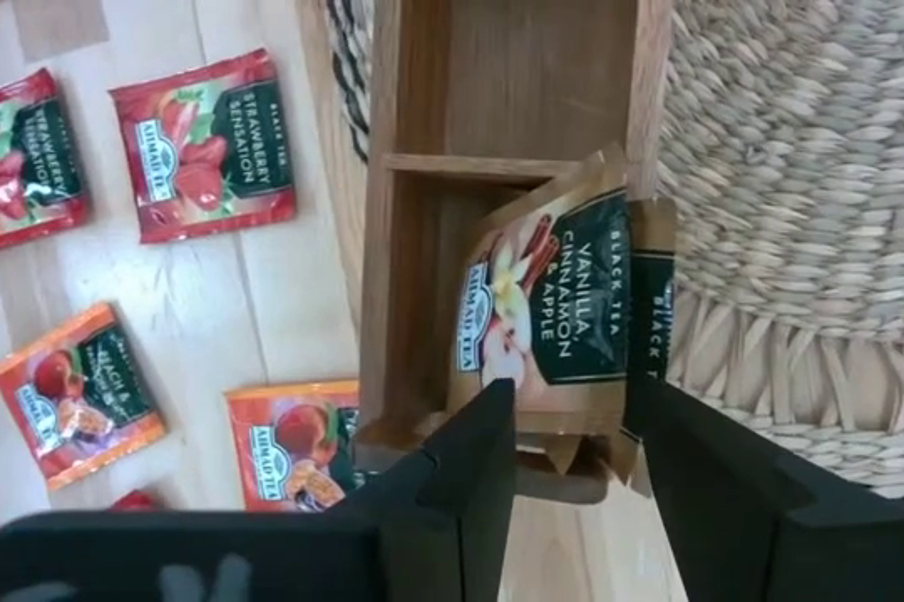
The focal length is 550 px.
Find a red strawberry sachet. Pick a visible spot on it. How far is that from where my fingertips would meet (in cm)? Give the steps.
Where the fingertips would meet: pixel (580, 397), depth ≈ 10.9 cm
Red strawberry sachet: pixel (203, 131), depth ≈ 21.7 cm
Ahead = object depth − fingertip depth = 21.7 − 10.9 = 10.8 cm
Right of the fingertips ≈ -14.1 cm
Down from the fingertips ≈ -8.9 cm
Total distance = √(ahead² + right² + down²) = √(10.8² + (-14.1)² + (-8.9)²) = 19.9 cm
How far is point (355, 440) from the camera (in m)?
0.15
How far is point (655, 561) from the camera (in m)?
0.20
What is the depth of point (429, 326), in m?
0.17
